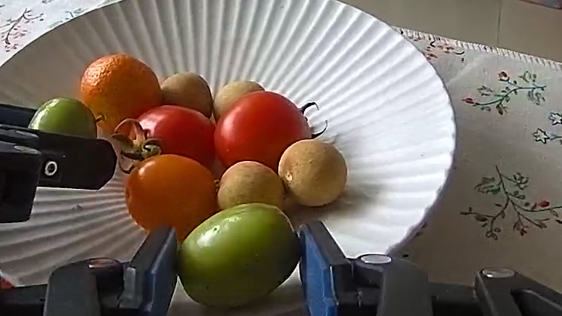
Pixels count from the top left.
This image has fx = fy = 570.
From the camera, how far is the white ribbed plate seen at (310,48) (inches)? Estimated at 11.1 in.
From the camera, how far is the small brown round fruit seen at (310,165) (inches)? Estimated at 7.7 in.
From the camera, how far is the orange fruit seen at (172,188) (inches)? Estimated at 7.8 in.
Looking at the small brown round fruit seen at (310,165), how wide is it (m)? About 0.023 m across.
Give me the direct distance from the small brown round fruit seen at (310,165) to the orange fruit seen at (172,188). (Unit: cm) Around 4.9 cm.
